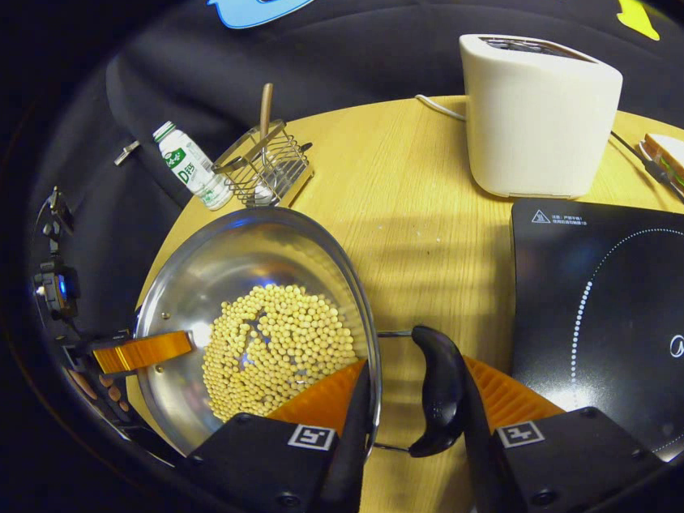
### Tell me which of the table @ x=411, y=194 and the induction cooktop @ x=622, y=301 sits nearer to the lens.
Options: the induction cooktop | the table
the induction cooktop

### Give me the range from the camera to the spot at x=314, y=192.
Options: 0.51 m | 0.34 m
0.34 m

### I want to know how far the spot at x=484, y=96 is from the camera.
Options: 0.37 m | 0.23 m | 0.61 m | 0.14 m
0.14 m

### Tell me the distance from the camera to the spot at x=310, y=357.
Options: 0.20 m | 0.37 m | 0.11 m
0.20 m

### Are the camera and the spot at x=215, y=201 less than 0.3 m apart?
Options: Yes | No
No

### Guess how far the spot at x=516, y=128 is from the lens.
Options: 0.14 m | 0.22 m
0.14 m

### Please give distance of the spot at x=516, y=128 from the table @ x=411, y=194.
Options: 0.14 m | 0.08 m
0.14 m

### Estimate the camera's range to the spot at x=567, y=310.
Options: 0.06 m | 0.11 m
0.11 m

